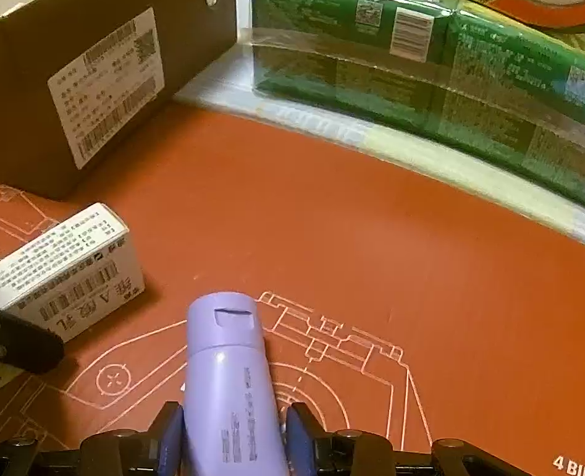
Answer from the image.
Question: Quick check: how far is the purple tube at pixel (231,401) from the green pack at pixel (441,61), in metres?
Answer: The distance is about 0.232 m.

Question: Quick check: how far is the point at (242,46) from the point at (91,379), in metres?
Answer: The distance is about 0.333 m.

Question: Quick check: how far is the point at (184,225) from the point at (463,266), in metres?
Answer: The distance is about 0.147 m.

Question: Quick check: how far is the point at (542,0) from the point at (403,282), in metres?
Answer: The distance is about 0.200 m.

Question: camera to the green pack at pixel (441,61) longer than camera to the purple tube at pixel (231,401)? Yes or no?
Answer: yes

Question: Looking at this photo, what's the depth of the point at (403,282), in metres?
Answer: Roughly 0.218 m from the viewpoint.

